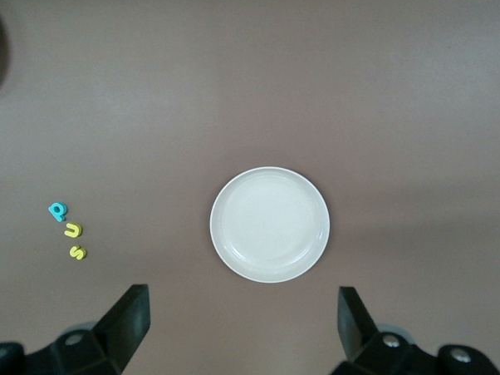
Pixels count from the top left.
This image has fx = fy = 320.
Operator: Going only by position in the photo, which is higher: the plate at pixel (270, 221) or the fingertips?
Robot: the plate at pixel (270, 221)
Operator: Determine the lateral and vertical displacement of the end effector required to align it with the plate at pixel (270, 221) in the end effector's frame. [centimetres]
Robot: right by 1.9 centimetres, down by 6.1 centimetres
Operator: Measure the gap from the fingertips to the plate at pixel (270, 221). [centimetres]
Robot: 38.6 centimetres
